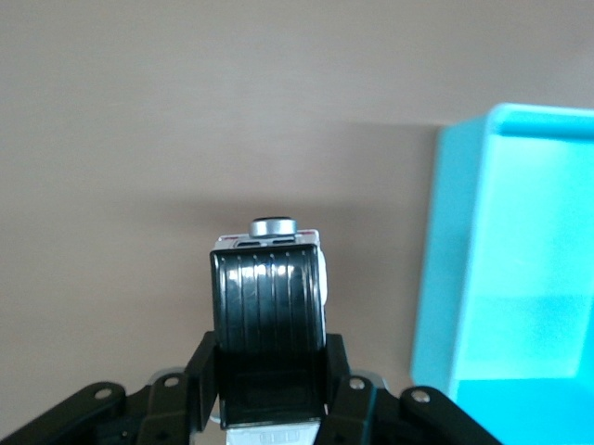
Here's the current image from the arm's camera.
Find the depth of the white jeep toy near (269, 296). Reply in plain English. Somewhere near 5.8 inches.
Which one's further back, the cyan bin near (520, 278) or point (63, 262)? Reply in plain English. I think the cyan bin near (520, 278).
Report the depth value at point (295, 311). Reply in plain English. The depth is 5.8 inches.
Estimate the camera's range to point (499, 70). Reply in plain English. 14.4 inches, roughly.
Point (212, 115) — depth? Reply in plain English. The camera is 13.5 inches from point (212, 115).
Quick one: depth of point (451, 214)? Reply in plain English. Roughly 13.2 inches.
Looking at this photo, what's the depth of point (25, 66)? Reply in plain English. It's 12.6 inches away.
Is distance camera to point (80, 312) smaller than 30 inches? Return a boolean. true
